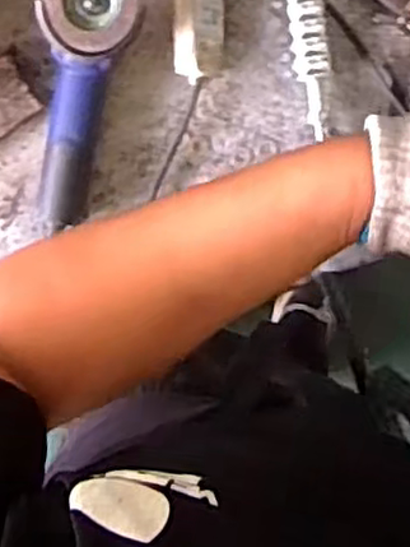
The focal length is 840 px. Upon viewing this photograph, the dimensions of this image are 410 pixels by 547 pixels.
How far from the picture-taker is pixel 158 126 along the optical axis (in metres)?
0.980

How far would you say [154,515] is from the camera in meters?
0.284

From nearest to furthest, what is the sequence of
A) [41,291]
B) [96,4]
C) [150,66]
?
[41,291], [96,4], [150,66]

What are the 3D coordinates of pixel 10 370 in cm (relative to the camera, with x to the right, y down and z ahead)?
(-9.5, 4.7, 40.2)

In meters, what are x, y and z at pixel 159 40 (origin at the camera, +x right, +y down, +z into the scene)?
(-0.052, -0.262, 0.958)

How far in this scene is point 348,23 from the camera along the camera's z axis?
3.145 feet

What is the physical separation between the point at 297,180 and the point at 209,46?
568 mm

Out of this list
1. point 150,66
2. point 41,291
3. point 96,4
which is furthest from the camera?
point 150,66

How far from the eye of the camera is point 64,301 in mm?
402

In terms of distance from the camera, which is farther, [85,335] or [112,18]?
[112,18]

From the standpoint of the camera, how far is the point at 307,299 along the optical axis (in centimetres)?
144.0

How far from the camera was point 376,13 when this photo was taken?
959mm

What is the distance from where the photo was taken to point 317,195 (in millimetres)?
404

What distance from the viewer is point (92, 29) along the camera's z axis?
2.835 ft

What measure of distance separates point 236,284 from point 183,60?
55.6cm

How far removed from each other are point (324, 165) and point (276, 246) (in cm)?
4.4

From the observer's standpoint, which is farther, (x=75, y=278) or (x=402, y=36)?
(x=402, y=36)

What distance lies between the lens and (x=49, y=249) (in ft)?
1.347

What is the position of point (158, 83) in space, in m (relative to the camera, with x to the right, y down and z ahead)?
(-0.054, -0.216, 0.970)

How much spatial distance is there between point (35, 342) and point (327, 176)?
15.9 cm

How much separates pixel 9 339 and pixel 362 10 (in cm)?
69.9

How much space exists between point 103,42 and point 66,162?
136 millimetres

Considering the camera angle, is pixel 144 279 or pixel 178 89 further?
pixel 178 89
